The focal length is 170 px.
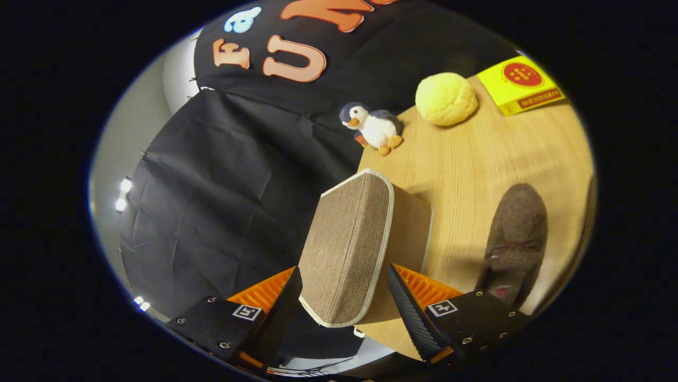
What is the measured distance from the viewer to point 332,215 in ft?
0.97

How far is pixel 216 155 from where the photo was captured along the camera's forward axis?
2.552 ft

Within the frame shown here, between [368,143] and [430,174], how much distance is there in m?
0.31

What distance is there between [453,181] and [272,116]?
3.387 feet

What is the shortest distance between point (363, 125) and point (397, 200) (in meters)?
0.38

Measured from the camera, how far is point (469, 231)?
0.750 feet

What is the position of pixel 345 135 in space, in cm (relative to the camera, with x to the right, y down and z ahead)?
(1.1, -45.0, 101.9)

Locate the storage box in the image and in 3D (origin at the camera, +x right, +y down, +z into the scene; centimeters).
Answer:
(354, 245), at (1.3, 6.7, 20.8)

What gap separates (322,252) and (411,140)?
44.3 cm

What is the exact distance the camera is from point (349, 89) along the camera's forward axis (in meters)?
0.66

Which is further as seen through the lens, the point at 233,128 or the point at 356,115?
the point at 233,128

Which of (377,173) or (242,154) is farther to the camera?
(242,154)

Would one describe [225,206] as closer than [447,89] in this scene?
No

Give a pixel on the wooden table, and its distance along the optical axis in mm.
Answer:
[476, 159], 258 mm

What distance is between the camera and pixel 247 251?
0.75 m

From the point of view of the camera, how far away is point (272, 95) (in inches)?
31.56

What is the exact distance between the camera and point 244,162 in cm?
84.0

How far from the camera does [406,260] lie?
247 millimetres

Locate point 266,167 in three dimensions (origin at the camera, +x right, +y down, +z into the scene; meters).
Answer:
(-0.426, -0.191, 0.883)

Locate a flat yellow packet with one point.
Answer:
[522, 85]

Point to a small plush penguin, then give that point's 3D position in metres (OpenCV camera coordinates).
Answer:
(373, 127), at (0.096, -0.260, 0.512)
